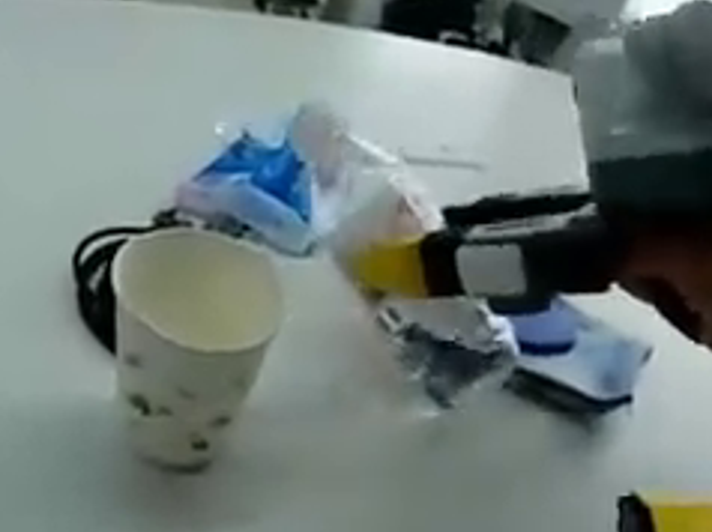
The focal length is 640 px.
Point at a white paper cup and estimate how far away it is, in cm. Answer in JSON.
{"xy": [198, 294], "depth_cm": 25.3}
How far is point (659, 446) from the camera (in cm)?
32.2
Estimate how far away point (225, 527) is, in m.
0.23
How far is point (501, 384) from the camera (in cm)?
34.8
